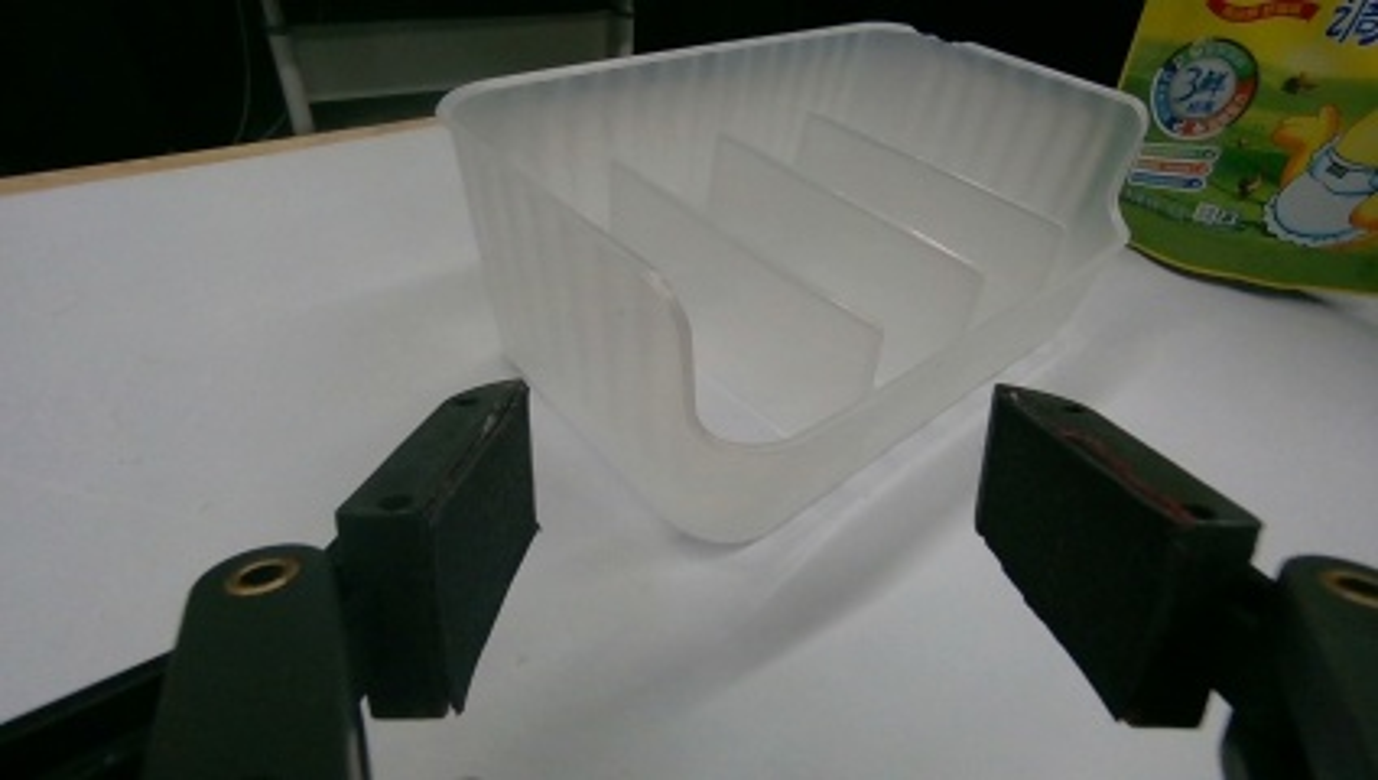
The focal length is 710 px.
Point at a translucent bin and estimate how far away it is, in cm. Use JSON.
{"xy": [797, 219], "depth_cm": 27.6}
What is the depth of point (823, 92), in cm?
32.7
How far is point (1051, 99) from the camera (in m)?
0.294
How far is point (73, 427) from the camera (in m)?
0.221
